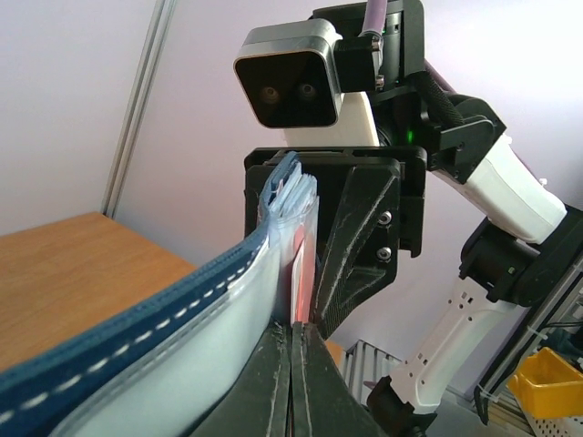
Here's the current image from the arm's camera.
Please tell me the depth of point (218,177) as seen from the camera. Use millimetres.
I'd estimate 852 mm.

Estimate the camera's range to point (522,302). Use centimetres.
Point (522,302) sits about 41.7 cm away.

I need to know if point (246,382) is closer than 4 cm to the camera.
No

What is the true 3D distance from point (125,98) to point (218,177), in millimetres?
Estimated: 282 mm.

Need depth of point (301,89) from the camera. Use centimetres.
16.2 cm or so.

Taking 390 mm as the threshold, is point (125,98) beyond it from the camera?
Yes

